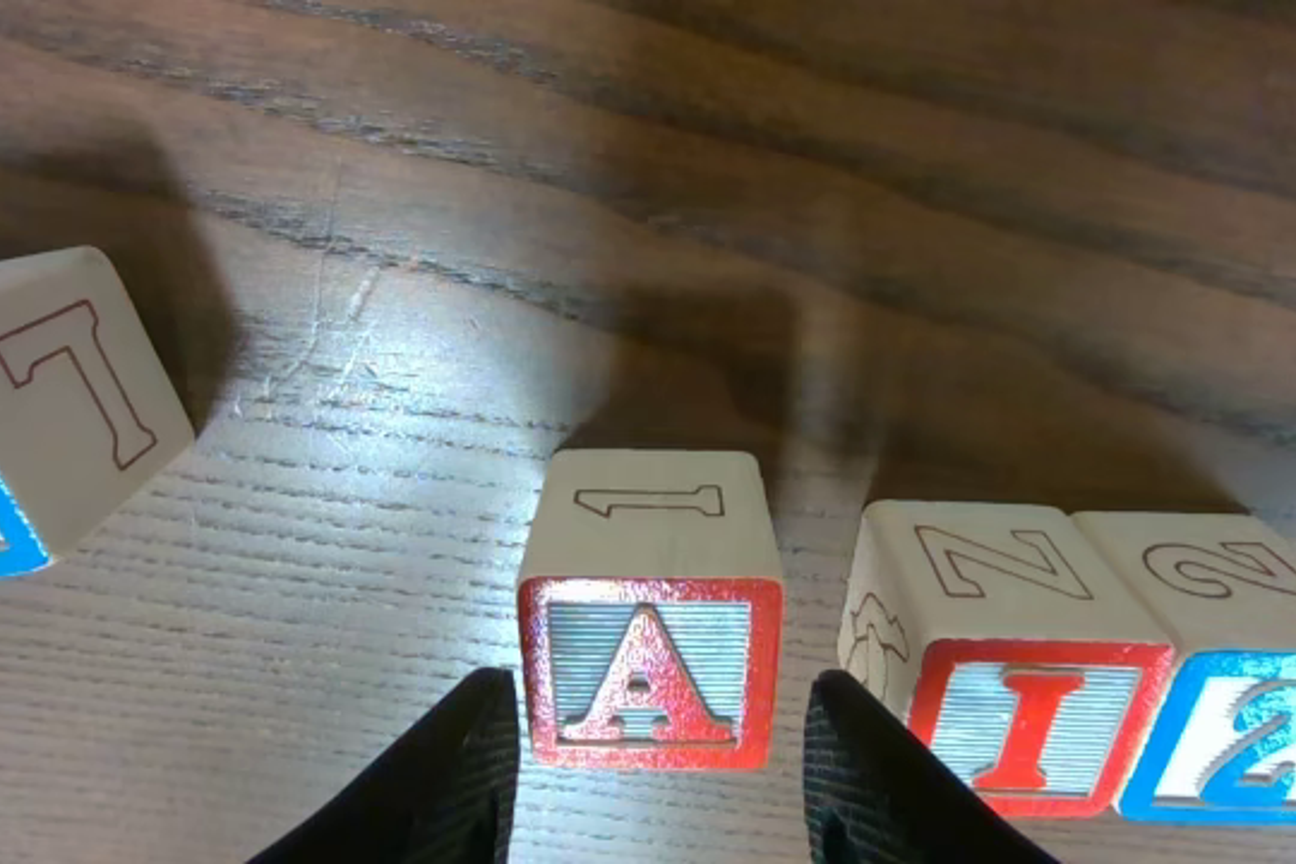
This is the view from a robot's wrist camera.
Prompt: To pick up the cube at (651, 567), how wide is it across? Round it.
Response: 3 centimeters

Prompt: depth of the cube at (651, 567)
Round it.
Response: 9 centimeters

